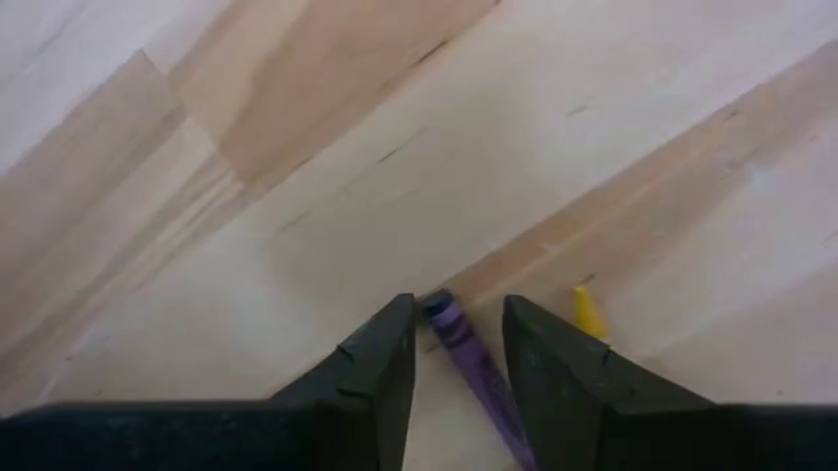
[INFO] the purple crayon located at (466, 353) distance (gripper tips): 1.0 cm
